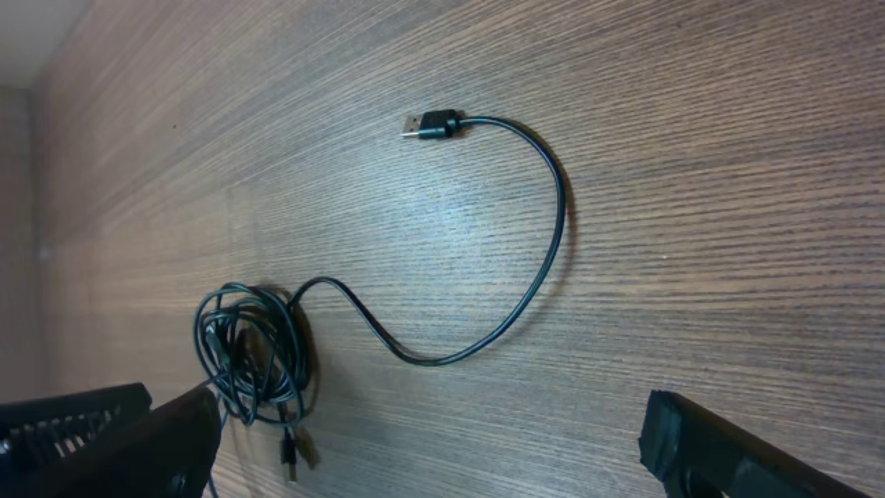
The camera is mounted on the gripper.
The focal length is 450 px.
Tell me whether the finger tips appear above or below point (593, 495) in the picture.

Above.

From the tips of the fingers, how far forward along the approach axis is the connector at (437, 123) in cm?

About 16.0 cm.

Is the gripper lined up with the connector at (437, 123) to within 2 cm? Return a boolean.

False

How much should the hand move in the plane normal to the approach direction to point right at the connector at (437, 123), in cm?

0.1 cm left / 3.4 cm up.

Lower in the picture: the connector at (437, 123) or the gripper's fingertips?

The gripper's fingertips.

